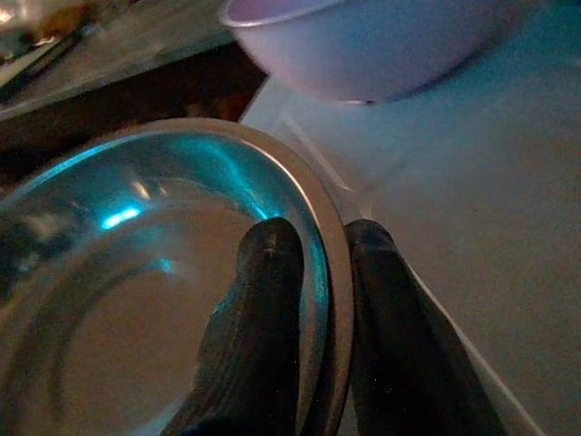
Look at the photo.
The image puts the steel plate at pixel (136, 272) at a depth of 152 mm.
The distance between the lens and point (482, 123) is 133 mm.
The steel plate at pixel (136, 272) and point (382, 118) are 123 mm apart.
